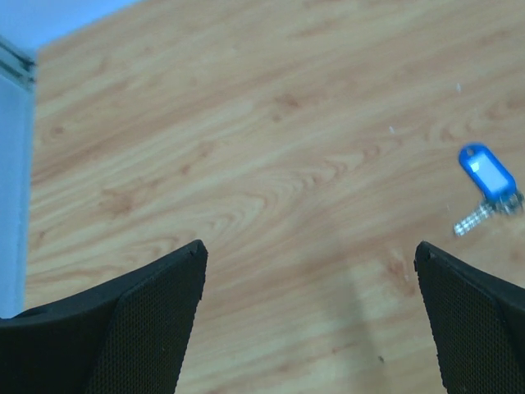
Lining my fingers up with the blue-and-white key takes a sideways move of 13 centimetres to the right.
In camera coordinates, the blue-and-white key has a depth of 25 centimetres.
